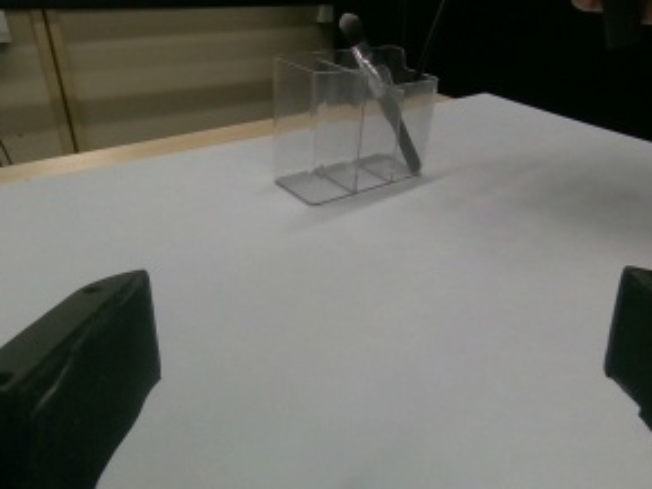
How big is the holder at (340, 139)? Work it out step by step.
Real span: about 12.9 cm
Edges: (274, 130), (428, 121)
Span in the image = sqrt((428 - 274)^2 + (130 - 121)^2) = 154 px
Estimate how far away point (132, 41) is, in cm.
136.3
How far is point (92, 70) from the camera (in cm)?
133.3
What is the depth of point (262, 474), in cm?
18.5
